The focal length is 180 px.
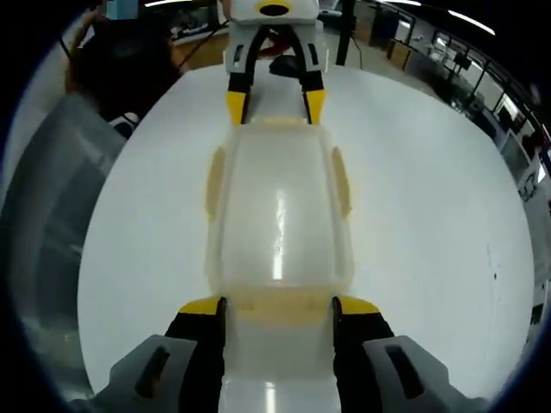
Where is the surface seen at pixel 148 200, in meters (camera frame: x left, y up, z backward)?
(0.138, 0.012, -0.157)

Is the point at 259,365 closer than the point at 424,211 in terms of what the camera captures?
Yes

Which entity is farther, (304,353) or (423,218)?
(423,218)

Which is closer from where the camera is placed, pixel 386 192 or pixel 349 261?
pixel 349 261

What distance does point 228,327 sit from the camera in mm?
110

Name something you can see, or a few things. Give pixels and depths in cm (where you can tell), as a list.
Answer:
- container [277,215]: 14.8 cm
- person [129,51]
- chair [43,233]

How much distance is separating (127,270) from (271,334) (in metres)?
0.145

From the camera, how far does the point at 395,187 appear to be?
16.5cm

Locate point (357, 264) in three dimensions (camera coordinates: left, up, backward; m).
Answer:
(-0.063, -0.042, -0.131)

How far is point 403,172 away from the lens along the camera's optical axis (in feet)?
0.571

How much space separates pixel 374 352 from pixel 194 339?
0.231ft

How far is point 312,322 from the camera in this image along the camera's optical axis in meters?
0.112

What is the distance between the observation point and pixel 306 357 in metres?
0.101

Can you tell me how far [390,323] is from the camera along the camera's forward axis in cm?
10.8

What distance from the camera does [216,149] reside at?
0.604 feet

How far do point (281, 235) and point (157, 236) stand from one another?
11.5 cm

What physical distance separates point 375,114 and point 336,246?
226mm

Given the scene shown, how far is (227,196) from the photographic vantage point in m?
0.155
